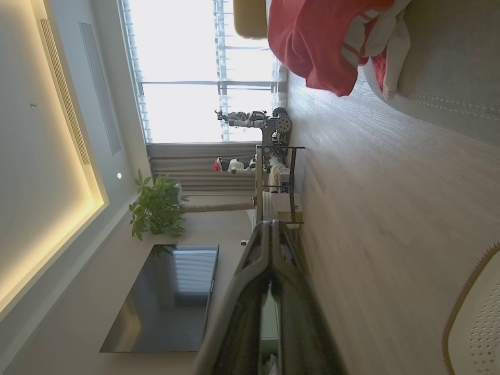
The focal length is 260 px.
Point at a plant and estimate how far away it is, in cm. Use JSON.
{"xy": [157, 209], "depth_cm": 361.1}
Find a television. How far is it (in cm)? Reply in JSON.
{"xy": [159, 324], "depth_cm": 225.2}
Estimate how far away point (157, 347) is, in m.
2.084
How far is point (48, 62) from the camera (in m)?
2.780
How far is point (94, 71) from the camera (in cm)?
338.7
